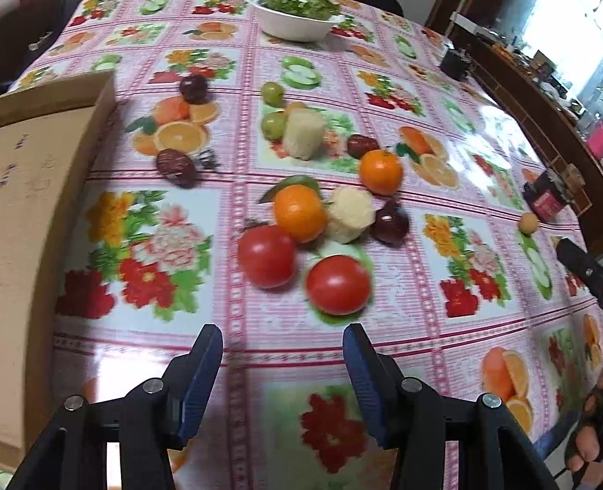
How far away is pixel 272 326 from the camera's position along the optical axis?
146 millimetres

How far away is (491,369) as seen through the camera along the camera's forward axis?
15.9 centimetres

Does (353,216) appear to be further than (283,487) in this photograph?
Yes

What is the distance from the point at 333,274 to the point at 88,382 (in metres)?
0.141

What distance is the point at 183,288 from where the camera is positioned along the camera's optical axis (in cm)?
14.4

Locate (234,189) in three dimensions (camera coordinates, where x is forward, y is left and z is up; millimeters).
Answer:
(187, 45, 38)

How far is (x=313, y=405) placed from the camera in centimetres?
12.7

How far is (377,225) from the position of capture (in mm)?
182

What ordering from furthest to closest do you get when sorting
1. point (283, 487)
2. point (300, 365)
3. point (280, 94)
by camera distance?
point (280, 94), point (300, 365), point (283, 487)

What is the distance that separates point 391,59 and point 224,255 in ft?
1.526

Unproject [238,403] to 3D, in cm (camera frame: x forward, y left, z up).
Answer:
(12.0, 2.9, -7.6)

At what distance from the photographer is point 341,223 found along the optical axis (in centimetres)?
16.5

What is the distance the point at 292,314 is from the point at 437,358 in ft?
0.320

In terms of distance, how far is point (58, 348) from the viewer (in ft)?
0.341

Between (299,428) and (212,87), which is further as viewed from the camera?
(212,87)

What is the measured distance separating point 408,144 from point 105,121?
0.947 feet

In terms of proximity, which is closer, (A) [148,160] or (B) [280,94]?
(A) [148,160]

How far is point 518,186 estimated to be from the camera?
0.310m

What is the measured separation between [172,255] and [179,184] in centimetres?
5.5

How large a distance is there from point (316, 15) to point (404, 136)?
248 millimetres

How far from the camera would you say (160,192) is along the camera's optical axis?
0.171 metres

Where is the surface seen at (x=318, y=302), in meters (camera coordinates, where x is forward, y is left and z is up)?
(0.143, -0.009, -0.029)

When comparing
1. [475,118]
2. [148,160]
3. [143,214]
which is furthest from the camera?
[475,118]
